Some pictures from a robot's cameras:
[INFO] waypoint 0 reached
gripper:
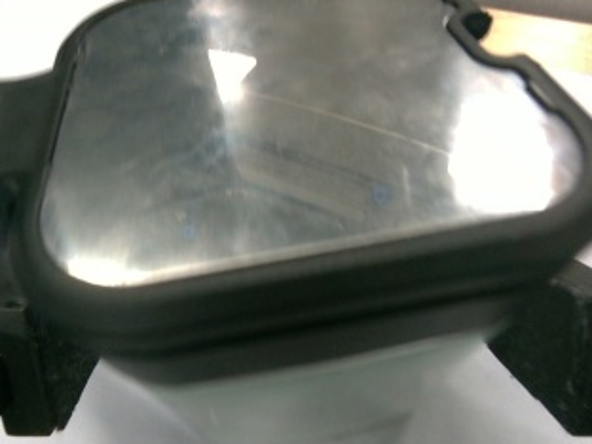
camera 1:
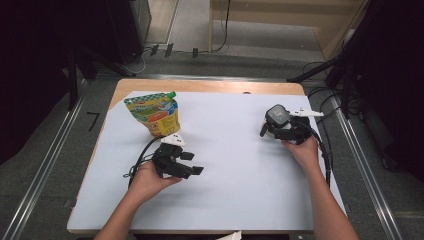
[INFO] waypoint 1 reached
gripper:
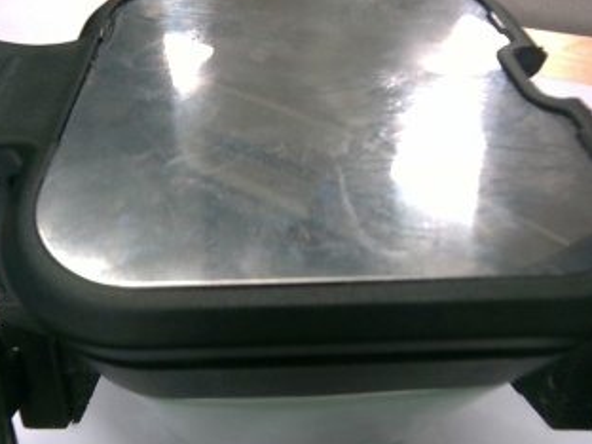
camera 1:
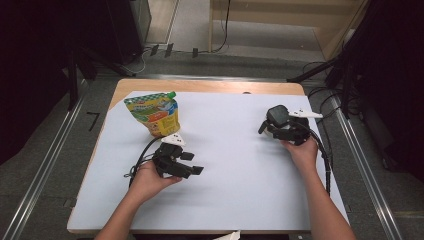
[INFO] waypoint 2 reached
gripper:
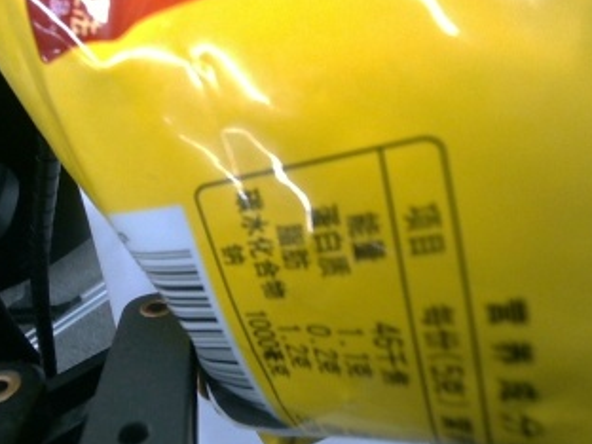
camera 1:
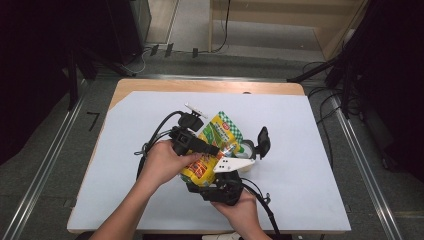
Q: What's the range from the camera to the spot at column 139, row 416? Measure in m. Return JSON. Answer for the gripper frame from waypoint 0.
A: {"value_m": 0.114}
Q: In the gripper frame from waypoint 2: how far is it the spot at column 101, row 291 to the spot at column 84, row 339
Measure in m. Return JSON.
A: {"value_m": 0.161}
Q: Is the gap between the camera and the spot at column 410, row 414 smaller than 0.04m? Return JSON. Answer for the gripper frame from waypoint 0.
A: {"value": false}
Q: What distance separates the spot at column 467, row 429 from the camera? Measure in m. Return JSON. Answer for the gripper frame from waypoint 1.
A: {"value_m": 0.114}
